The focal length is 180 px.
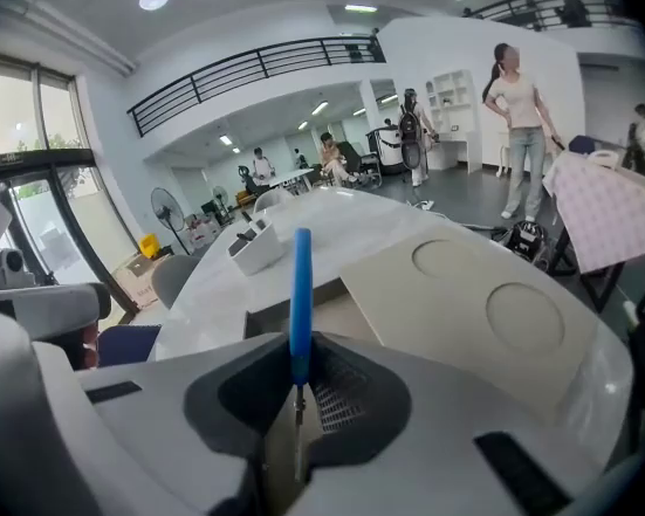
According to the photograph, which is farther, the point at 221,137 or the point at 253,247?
the point at 221,137

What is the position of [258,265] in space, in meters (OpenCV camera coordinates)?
(-0.143, 0.017, 0.376)

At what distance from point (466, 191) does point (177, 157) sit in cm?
608.7

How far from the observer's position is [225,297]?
0.33 meters

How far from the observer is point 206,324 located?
28.0 cm

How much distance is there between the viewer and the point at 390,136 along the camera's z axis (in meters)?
2.92

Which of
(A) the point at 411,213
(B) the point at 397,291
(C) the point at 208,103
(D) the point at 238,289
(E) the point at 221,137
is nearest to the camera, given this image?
(B) the point at 397,291

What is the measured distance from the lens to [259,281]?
0.35m

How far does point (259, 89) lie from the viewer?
2.41 m

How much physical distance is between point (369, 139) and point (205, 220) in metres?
4.01

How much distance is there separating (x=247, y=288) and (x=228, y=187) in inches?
226.55

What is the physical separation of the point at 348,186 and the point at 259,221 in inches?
121.01

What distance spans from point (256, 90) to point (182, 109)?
157.7 centimetres

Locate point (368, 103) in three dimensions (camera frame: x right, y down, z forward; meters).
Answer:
(1.105, -3.455, 3.107)

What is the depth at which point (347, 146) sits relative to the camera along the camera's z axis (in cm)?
250.8

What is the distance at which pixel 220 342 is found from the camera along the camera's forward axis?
23.9 centimetres

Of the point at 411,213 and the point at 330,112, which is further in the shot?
the point at 330,112

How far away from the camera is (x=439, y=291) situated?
0.511 ft

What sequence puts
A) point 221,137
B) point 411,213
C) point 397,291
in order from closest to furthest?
point 397,291
point 411,213
point 221,137

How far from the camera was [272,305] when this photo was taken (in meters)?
0.23

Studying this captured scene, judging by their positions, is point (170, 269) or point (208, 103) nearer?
point (170, 269)

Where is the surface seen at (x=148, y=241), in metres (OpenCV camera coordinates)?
(-2.721, -0.216, 2.004)

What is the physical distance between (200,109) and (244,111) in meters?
0.98
